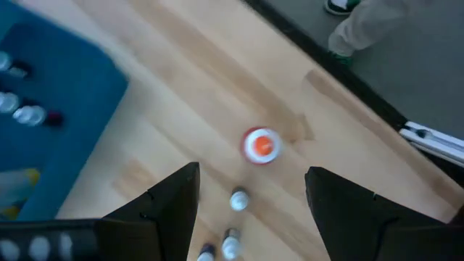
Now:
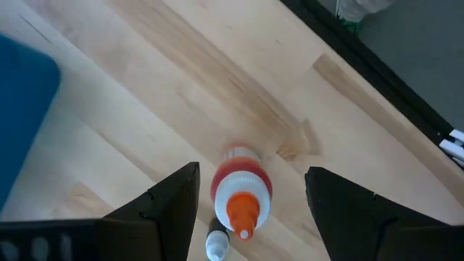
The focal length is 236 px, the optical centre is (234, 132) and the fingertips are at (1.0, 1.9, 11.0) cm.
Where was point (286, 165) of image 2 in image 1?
[288, 147]
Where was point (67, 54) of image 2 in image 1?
[134, 69]
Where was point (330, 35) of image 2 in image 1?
[317, 57]
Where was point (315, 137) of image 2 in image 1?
[310, 127]
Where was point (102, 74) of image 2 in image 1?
[157, 82]
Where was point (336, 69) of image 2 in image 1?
[322, 80]
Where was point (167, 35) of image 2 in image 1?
[202, 54]
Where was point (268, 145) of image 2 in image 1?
[275, 132]
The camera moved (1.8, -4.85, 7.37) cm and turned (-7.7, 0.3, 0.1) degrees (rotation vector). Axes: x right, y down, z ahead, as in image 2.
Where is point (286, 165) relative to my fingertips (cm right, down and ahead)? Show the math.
Same point in image 1: (288, 147)
Lens distortion: small
Corrected for the turn = (288, 147) rotated by (7.7, -0.3, -0.1) degrees = (287, 115)
Disparity in y = 115 - 165 = -50 px
Pixels from centre = 115 - 132 = -17 px
Depth = (focal length * move down - pixels from centre * move ahead) / disparity = (236 * (-4.85) - (-17) * 7.37) / (-50) = (-1144.6 - (-125.29)) / (-50) = -1019.31 / (-50) = 20.4 cm
Right of the camera = (x - centre x) * depth / focal length = (286 - 234) * 20.4 / 236 = 4.5 cm
Down from the camera = (y - centre y) * depth / focal length = (165 - 132) * 20.4 / 236 = 2.9 cm
From the fingertips = (right, down, depth) - fingertips = (4.5, 2.9, 20.4) - (1.0, 1.9, 11.0) = (3.5, 1.0, 9.4) cm
If I closed now, would that point be between the fingertips? no
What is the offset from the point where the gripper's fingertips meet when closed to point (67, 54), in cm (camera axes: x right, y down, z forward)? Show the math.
Same point in image 1: (134, 69)
Lens distortion: small
Corrected for the turn = (134, 69) rotated by (7.7, -0.3, -0.1) degrees = (128, 34)
Disparity in x = 128 - 67 = 61 px
Pixels from centre = 128 - 234 = -106 px
Depth = (focal length * move right - pixels from centre * move ahead) / disparity = (236 * 1.8 - (-106) * 7.37) / 61 = (424.8 - (-781.22)) / 61 = 1206.02 / 61 = 19.8 cm
Right of the camera ≈ -14.2 cm
Down from the camera ≈ -6.7 cm
From the fingertips = (right, down, depth) - fingertips = (-14.2, -6.7, 19.8) - (1.0, 1.9, 11.0) = (-15.2, -8.6, 8.8) cm
If I closed now, would that point be between the fingertips? no
